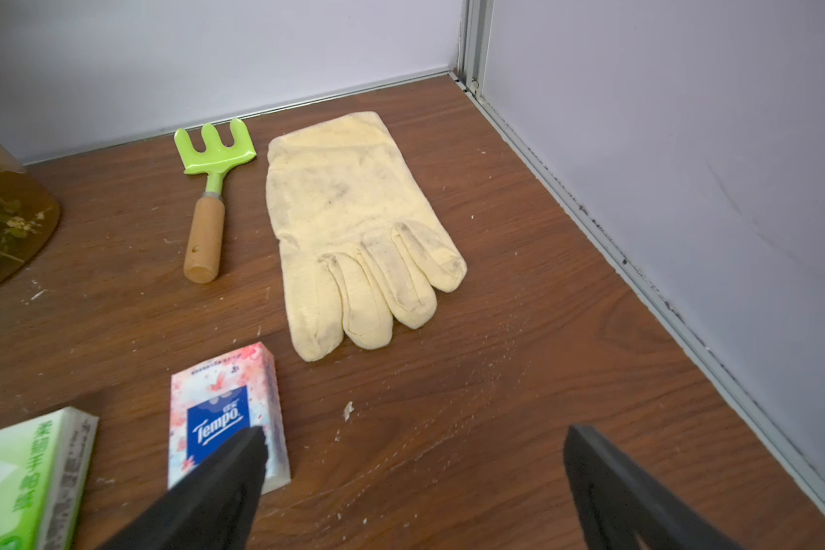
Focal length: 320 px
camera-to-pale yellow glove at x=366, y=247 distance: 27 centimetres.
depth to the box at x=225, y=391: 19 centimetres.
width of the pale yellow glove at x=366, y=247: 14 centimetres.
